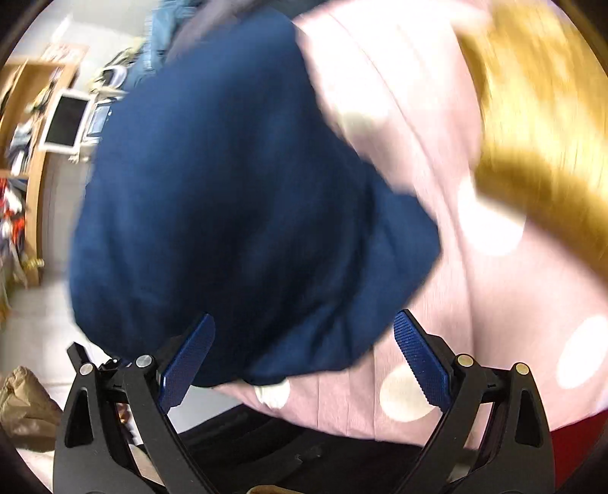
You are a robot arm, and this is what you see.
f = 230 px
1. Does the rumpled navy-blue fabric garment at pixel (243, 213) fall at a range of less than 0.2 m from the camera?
Yes
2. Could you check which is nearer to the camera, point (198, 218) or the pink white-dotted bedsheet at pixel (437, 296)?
point (198, 218)
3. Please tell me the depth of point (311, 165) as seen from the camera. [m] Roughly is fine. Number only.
0.14
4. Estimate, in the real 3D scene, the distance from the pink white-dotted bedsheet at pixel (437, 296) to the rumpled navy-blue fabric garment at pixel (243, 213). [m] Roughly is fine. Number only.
0.16
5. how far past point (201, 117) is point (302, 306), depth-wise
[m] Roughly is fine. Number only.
0.08
